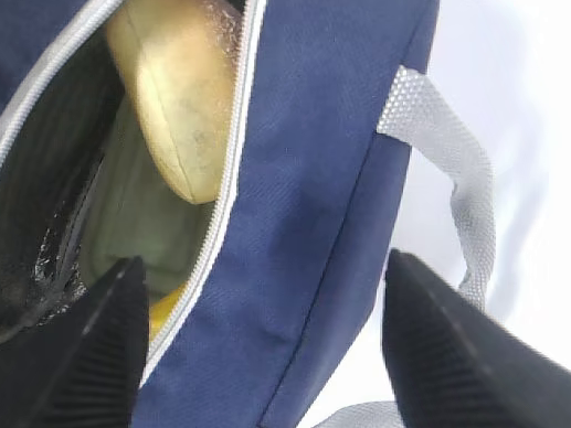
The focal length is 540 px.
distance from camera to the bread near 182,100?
21.1 cm
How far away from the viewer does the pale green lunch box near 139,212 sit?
29.4 cm
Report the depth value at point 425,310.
9.7 cm
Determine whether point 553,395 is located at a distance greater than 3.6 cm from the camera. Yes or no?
Yes
